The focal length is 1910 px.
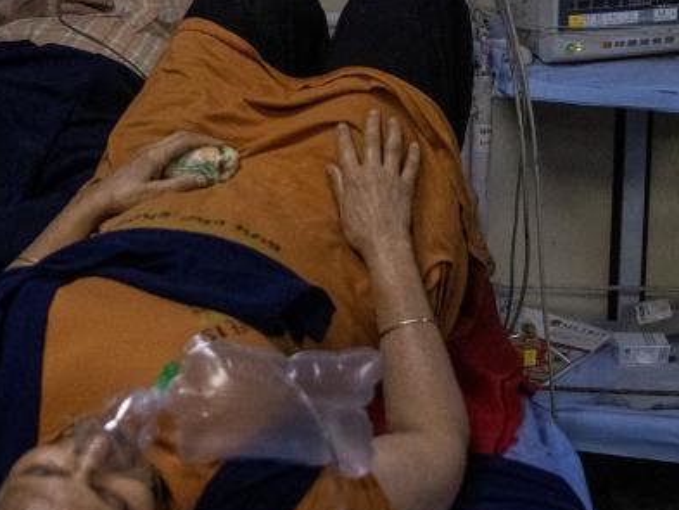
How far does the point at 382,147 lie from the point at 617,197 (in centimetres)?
126

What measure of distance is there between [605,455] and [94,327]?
1578mm

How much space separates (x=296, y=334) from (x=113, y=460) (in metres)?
0.49

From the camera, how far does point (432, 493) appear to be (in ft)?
6.88

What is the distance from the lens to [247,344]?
2.14 m

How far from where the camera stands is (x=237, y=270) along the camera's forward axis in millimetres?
2277

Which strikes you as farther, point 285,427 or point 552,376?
point 552,376

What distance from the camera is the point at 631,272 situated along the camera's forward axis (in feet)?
12.2

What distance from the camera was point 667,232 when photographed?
12.2 feet

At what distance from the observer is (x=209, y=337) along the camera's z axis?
2087 mm

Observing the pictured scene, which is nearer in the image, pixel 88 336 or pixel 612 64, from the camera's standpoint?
pixel 88 336

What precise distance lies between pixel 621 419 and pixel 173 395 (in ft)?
4.47

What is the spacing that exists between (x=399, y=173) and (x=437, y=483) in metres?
0.52

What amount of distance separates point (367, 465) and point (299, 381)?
119 millimetres

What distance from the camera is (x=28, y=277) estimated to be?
7.42ft

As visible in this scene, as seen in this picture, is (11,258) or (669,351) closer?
(11,258)

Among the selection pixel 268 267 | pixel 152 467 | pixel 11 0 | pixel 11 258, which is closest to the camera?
pixel 152 467

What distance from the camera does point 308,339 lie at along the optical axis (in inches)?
90.5

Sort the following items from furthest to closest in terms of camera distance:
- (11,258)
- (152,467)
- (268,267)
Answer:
(11,258), (268,267), (152,467)

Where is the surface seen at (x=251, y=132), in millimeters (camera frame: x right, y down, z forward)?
(-123, -171, 2665)

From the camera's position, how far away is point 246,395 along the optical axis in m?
1.97

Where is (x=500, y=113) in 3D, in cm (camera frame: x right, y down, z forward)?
(30, -27, 367)

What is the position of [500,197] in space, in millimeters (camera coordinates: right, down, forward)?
(308, -110, 3719)
